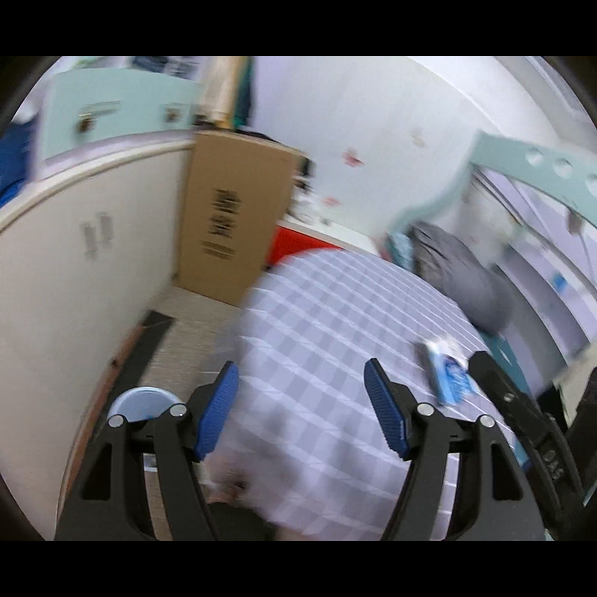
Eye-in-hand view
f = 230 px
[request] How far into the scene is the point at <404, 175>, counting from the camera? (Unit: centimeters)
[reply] 129.2
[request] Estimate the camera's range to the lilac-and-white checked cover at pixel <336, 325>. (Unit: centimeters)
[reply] 30.2
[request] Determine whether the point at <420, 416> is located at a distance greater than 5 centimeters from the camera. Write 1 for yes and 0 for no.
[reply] 1
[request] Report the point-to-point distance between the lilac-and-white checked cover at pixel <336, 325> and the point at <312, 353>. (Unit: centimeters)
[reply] 6.6
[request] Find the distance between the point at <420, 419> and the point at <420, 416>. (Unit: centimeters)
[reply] 0.1
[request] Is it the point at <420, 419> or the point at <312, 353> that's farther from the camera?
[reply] point at <312, 353>
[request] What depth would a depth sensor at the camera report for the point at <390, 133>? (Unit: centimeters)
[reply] 111.2
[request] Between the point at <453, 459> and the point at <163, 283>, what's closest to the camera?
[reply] point at <453, 459>
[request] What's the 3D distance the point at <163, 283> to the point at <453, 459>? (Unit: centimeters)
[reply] 125.4
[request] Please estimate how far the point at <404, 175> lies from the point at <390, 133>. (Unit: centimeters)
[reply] 32.0
